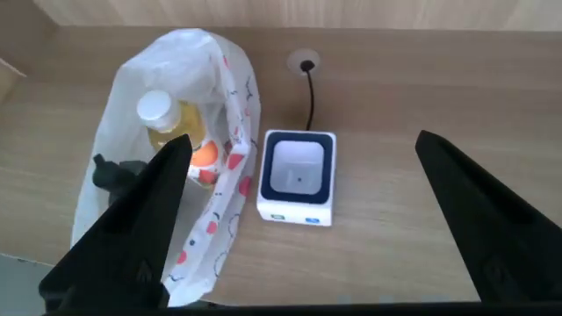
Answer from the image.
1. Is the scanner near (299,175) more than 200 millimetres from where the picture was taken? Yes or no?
yes
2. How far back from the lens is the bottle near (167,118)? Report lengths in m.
0.282 metres
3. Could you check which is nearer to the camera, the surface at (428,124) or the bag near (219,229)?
the bag near (219,229)
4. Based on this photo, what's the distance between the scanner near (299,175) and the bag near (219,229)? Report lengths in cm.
11.7 centimetres
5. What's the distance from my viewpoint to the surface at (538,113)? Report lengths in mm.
408 millimetres
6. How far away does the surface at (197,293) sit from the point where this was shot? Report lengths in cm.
33.8 centimetres
